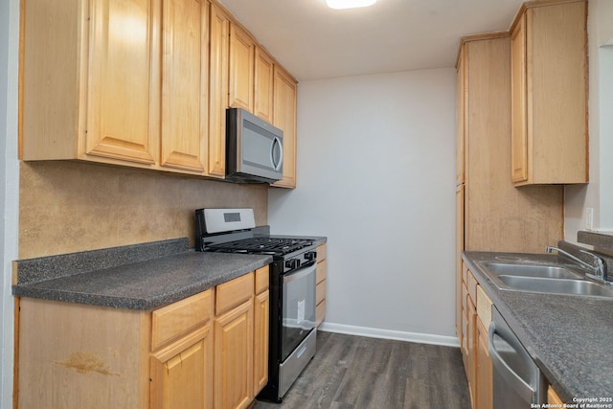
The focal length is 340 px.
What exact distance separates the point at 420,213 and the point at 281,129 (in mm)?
1460

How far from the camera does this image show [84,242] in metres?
1.59

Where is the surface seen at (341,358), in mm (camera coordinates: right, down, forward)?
(278, 1227, 2719)

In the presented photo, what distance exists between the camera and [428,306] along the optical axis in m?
3.05

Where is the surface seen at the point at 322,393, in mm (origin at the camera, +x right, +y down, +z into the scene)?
(102, 1222, 2213)

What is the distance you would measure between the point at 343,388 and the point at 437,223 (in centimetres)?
160

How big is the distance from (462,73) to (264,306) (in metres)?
2.18

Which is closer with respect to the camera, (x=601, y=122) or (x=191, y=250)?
(x=601, y=122)

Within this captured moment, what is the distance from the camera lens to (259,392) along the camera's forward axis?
202 cm

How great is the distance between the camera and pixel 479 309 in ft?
5.51

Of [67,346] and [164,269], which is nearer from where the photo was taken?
[67,346]

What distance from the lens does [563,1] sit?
2006mm

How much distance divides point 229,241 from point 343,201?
1.21 meters

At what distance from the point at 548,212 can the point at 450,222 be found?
0.80 meters

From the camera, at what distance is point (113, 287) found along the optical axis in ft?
4.20

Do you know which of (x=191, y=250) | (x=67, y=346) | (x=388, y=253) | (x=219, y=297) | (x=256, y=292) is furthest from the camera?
(x=388, y=253)

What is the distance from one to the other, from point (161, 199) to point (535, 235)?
8.11 feet

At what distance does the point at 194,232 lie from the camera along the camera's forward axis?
2.38 metres

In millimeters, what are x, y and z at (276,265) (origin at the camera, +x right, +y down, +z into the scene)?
(-188, 381, 2123)

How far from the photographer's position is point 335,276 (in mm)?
3322

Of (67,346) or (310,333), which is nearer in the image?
(67,346)

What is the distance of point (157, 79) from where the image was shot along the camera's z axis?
1600 mm

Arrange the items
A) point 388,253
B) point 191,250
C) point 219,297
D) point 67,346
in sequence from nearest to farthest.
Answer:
point 67,346 < point 219,297 < point 191,250 < point 388,253
